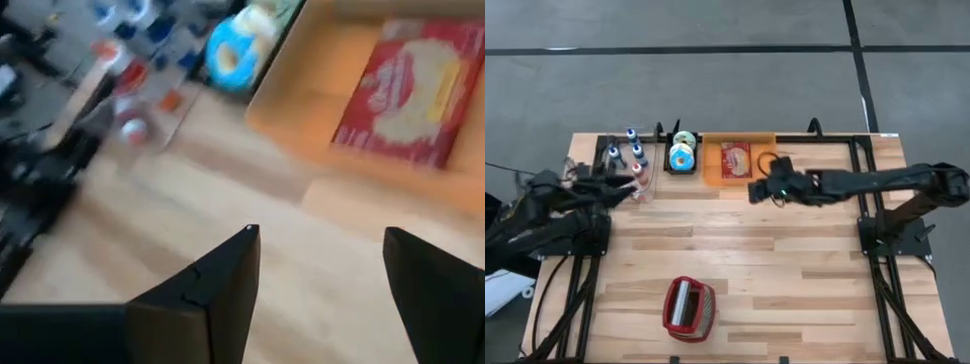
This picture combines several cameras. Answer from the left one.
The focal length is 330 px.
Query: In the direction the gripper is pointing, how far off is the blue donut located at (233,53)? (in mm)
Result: 282 mm
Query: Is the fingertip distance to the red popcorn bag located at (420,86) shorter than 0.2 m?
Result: no
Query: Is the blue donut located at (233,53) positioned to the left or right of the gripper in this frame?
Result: left
